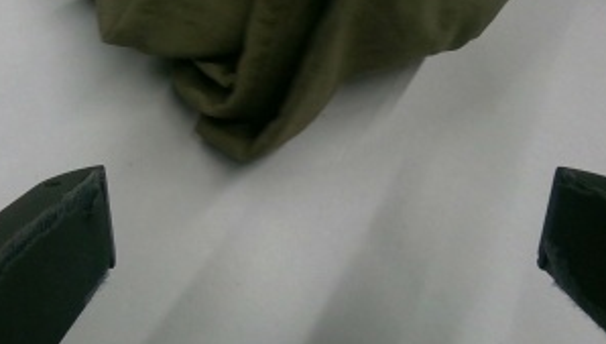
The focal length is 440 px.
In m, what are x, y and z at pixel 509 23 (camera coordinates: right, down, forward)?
(0.112, -0.081, 0.239)

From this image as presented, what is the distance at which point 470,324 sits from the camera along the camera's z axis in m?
0.143

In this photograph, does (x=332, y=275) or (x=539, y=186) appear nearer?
(x=332, y=275)

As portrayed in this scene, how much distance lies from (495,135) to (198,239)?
13.1 centimetres

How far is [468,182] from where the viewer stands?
17.4cm

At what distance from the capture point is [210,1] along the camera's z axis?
5.33 inches

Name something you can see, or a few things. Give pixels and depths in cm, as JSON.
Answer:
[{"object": "cloth", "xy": [304, 21], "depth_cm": 13.0}]

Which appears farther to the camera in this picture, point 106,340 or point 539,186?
point 539,186

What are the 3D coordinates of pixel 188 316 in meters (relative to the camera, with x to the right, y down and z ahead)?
(-0.033, 0.041, 0.126)

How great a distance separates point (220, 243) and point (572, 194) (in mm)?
96

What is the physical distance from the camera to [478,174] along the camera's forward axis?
0.582ft

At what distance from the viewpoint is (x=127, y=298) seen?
12.5 cm

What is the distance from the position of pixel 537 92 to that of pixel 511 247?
3.55 inches

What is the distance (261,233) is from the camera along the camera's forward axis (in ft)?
0.474

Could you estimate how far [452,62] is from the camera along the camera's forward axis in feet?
0.694

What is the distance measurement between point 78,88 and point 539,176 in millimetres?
184

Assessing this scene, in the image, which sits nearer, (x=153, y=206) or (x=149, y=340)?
(x=149, y=340)

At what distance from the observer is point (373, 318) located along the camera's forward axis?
0.450 feet
